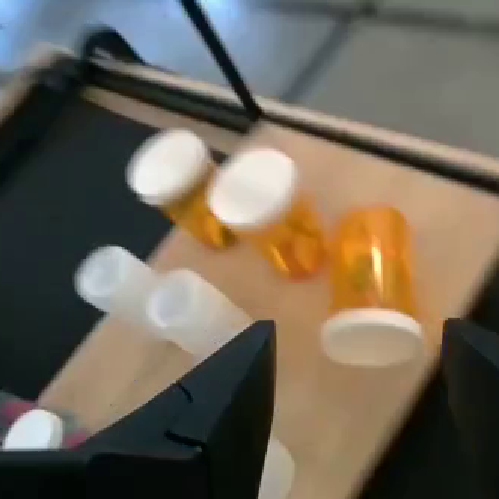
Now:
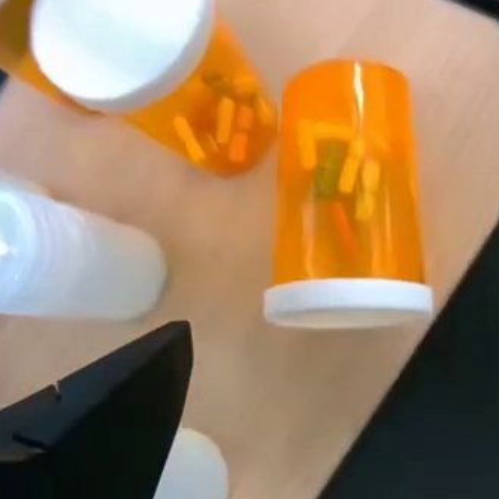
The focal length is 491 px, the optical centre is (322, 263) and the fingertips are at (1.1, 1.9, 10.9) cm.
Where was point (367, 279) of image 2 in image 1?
[380, 309]
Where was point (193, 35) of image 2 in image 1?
[289, 194]
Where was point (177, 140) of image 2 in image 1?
[272, 259]
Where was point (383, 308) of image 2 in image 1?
[388, 325]
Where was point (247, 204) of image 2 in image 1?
[312, 298]
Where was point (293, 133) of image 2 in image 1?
[339, 246]
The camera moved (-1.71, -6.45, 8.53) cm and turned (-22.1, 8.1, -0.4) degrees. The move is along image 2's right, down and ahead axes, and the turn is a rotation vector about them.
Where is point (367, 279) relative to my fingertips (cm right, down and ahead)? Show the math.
Same point in image 1: (380, 309)
Lens distortion: small
With the camera's turn undone = (380, 309) rotated by (22.1, -8.1, 0.4) degrees = (311, 115)
Shift in y = 115 - 279 = -164 px
Pixels from centre = 115 - 263 = -148 px
Depth = (focal length * move down - pixels from centre * move ahead) / shift = (491 * (-6.45) - (-148) * 8.53) / (-164) = (-3166.95 - (-1262.44)) / (-164) = -1904.51 / (-164) = 11.6 cm
Right of the camera = (x - centre x) * depth / focal length = (367 - 322) * 11.6 / 491 = 1.1 cm
Down from the camera = (y - centre y) * depth / focal length = (279 - 263) * 11.6 / 491 = 0.4 cm
Offset = (right, down, depth) - fingertips = (1.1, 0.4, 11.6) - (1.1, 1.9, 10.9) = (0.0, -1.5, 0.7) cm
Would closing now pinch that exact spot? maybe
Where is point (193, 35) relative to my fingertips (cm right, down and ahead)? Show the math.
Same point in image 1: (289, 194)
Lens distortion: small
With the camera's turn undone = (289, 194) rotated by (22.1, -8.1, 0.4) degrees = (208, -27)
Shift in y = -27 - 35 = -62 px
Pixels from centre = -27 - 263 = -290 px
Depth = (focal length * move down - pixels from centre * move ahead) / shift = (491 * (-6.45) - (-290) * 8.53) / (-62) = (-3166.95 - (-2473.7)) / (-62) = -693.25 / (-62) = 11.2 cm
Right of the camera = (x - centre x) * depth / focal length = (193 - 322) * 11.2 / 491 = -2.9 cm
Down from the camera = (y - centre y) * depth / focal length = (35 - 263) * 11.2 / 491 = -5.2 cm
Offset = (right, down, depth) - fingertips = (-2.9, -5.2, 11.2) - (1.1, 1.9, 10.9) = (-4.0, -7.1, 0.3) cm
Would closing now pinch that exact spot? no
